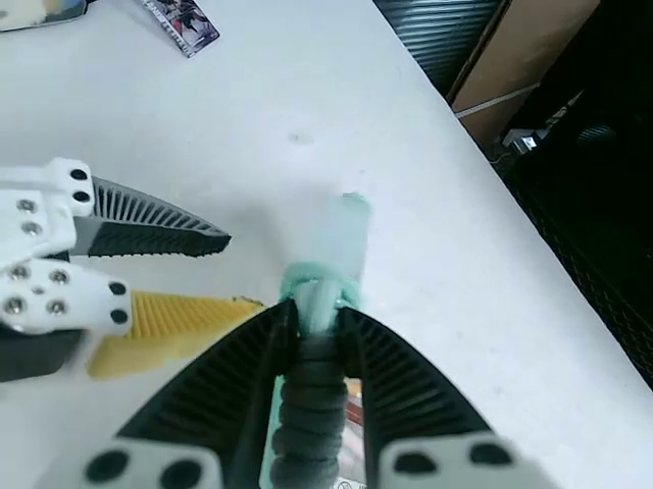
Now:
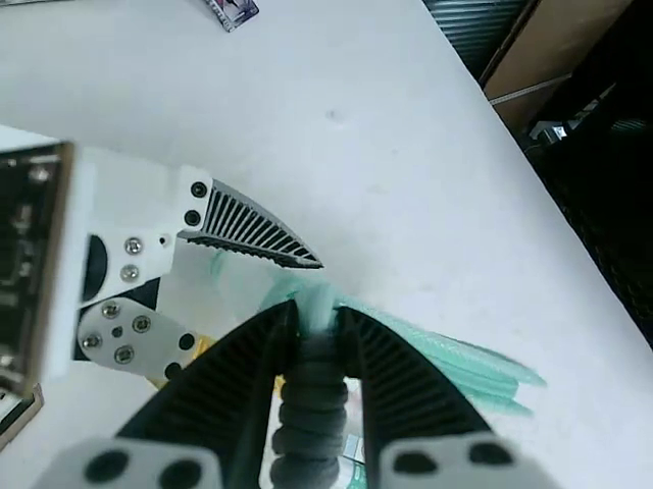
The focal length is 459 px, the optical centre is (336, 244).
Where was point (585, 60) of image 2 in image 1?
[551, 69]
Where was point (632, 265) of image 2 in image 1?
[607, 272]
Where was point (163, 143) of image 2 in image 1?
[121, 173]
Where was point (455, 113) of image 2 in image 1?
[423, 130]
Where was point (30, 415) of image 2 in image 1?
out of view
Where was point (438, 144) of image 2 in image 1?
[407, 161]
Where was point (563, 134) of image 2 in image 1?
[533, 145]
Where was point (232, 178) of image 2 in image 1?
[194, 207]
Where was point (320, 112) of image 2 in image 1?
[286, 134]
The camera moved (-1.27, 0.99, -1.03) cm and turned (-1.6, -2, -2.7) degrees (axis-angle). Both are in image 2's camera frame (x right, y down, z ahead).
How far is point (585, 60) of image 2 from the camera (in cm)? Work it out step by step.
In image 1: (551, 69)
Lens distortion: small
With the camera's turn undone = (551, 69) rotated by (1.6, 2, 2.7) degrees = (582, 62)
Shift in x = 582 - 585 = -3 px, too small to triangulate
Depth ≈ 139.0 cm
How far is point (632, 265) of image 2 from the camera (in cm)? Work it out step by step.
In image 1: (607, 272)
Lens distortion: small
With the camera's turn undone = (607, 272) rotated by (1.6, 2, 2.7) degrees = (627, 273)
Shift in y = 273 - 265 = 8 px, too small to triangulate
Depth ≈ 62.0 cm
